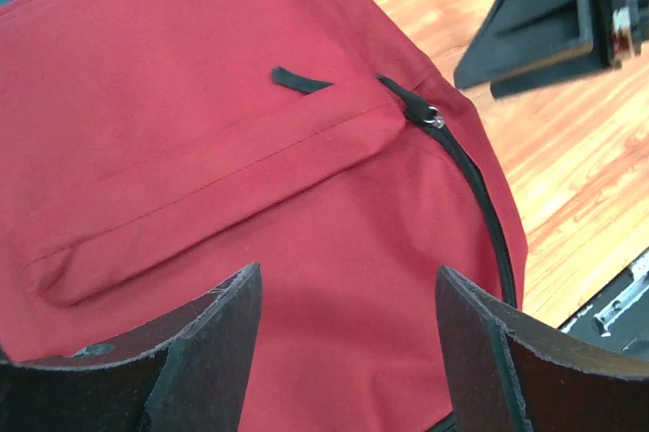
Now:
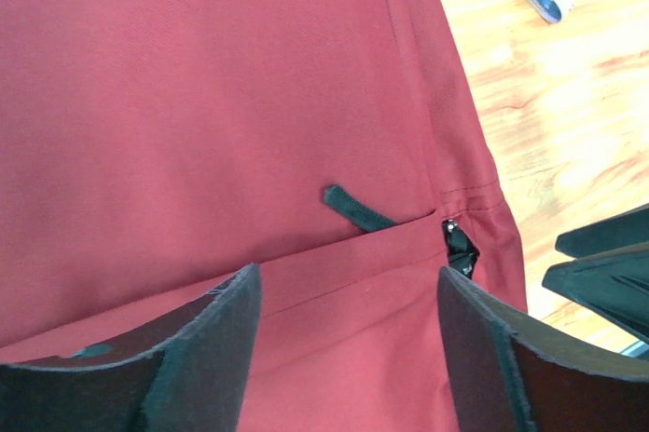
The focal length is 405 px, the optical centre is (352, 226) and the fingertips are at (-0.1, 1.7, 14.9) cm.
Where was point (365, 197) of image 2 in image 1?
[307, 72]
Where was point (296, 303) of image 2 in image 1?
[268, 154]
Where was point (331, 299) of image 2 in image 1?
[298, 148]
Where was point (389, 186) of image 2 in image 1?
[327, 64]
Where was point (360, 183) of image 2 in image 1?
[300, 64]
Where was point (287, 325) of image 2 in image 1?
[264, 171]
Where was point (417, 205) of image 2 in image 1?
[355, 73]
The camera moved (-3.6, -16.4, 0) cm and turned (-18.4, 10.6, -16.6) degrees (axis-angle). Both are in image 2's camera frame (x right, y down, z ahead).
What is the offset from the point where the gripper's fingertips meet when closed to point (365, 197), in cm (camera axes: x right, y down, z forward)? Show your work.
Match in image 1: (307, 72)
Lens distortion: small
With the camera's turn undone = (307, 72) rotated by (18.4, -10.6, 16.6) degrees = (291, -133)
Disparity in y = -133 − 197 = -330 px
Pixels from centre = -133 − 226 = -359 px
Depth = (focal length × move down − pixels from centre × move ahead) / disparity = (405 × (-16.4) − (-359) × 0) / (-330) = (-6642 − 0) / (-330) = -6642 / (-330) = 20.1 cm
Right of the camera = (x − centre x) × depth / focal length = (365 − 352) × 20.1 / 405 = 0.6 cm
Down from the camera = (y − centre y) × depth / focal length = (197 − 226) × 20.1 / 405 = -1.4 cm
Offset = (right, down, depth) − fingertips = (0.6, -1.4, 20.1) − (-0.1, 1.7, 14.9) = (0.7, -3.1, 5.2) cm
Between the fingers? no
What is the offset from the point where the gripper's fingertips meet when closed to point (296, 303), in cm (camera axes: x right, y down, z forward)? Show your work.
Match in image 1: (268, 154)
Lens distortion: small
With the camera's turn undone = (268, 154) rotated by (18.4, -10.6, 16.6) degrees = (220, -40)
Disparity in y = -40 − 303 = -343 px
Pixels from centre = -40 − 226 = -266 px
Depth = (focal length × move down − pixels from centre × move ahead) / disparity = (405 × (-16.4) − (-266) × 0) / (-343) = (-6642 − 0) / (-343) = -6642 / (-343) = 19.4 cm
Right of the camera = (x − centre x) × depth / focal length = (296 − 352) × 19.4 / 405 = -2.7 cm
Down from the camera = (y − centre y) × depth / focal length = (303 − 226) × 19.4 / 405 = 3.7 cm
Offset = (right, down, depth) − fingertips = (-2.7, 3.7, 19.4) − (-0.1, 1.7, 14.9) = (-2.6, 2.0, 4.5) cm
Between the fingers? no
